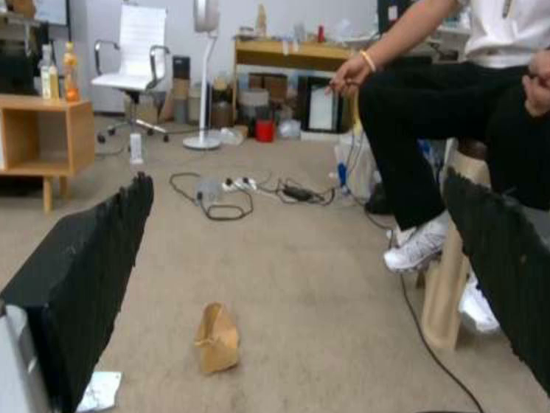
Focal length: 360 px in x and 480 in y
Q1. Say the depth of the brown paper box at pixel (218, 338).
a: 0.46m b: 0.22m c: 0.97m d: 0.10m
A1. c

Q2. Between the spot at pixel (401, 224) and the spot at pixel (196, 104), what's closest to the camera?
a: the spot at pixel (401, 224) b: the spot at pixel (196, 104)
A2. a

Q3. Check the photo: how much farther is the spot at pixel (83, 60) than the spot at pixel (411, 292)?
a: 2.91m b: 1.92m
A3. a

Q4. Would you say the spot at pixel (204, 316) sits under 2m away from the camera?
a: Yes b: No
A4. a

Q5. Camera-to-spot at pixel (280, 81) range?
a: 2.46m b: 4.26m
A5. b

